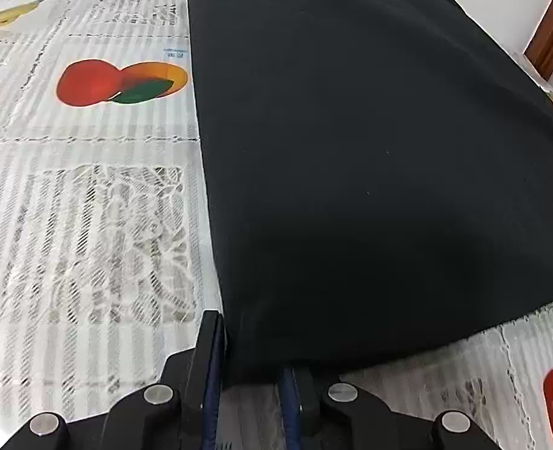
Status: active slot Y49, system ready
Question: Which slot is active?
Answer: Slot Y49

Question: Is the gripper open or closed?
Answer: The gripper is open, with a gap between its jaws.

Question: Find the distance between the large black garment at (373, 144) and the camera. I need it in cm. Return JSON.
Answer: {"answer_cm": 12.6}

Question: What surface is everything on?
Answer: A table with a white fruit-patterned cover

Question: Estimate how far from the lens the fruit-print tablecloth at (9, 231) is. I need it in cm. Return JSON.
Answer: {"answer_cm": 13.2}

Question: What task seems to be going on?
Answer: Handling or folding cloth

